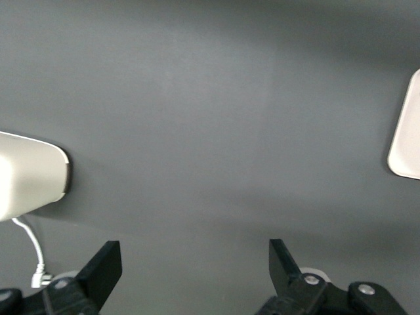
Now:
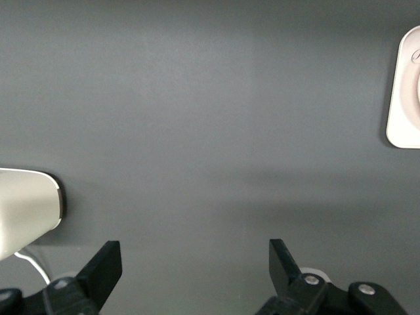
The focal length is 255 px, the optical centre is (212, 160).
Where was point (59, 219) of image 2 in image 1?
[62, 193]
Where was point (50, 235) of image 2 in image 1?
[50, 206]
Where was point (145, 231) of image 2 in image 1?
[143, 218]
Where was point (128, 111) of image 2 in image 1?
[147, 100]
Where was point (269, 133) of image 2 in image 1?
[277, 142]
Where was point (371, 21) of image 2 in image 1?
[388, 53]
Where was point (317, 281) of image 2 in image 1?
on the gripper
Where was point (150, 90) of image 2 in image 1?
[171, 83]
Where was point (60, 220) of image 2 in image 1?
[63, 194]
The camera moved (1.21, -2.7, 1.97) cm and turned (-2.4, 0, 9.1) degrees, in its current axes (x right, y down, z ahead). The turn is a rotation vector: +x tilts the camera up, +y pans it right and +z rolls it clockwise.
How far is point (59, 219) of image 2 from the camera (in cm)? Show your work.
Match in image 1: (62, 193)
Lens distortion: small
Without the rotation = (62, 193) rotated by (2.4, 0, -9.1) degrees = (69, 205)
Shift in y = 205 - 219 = -14 px
Pixels from centre = 205 - 160 = 45 px
Depth = (focal length × move down - pixels from centre × move ahead) / shift = (255 × (-2.7) - 45 × 1.97) / (-14) = (-688.5 - 88.65) / (-14) = -777.15 / (-14) = 55.5 cm
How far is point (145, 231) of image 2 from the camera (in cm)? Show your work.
Match in image 1: (143, 218)
Lens distortion: small
Without the rotation = (143, 218) rotated by (2.4, 0, -9.1) degrees = (153, 217)
Shift in y = 217 - 231 = -14 px
Pixels from centre = 217 - 160 = 57 px
Depth = (focal length × move down - pixels from centre × move ahead) / shift = (255 × (-2.7) - 57 × 1.97) / (-14) = (-688.5 - 112.29) / (-14) = -800.79 / (-14) = 57.2 cm
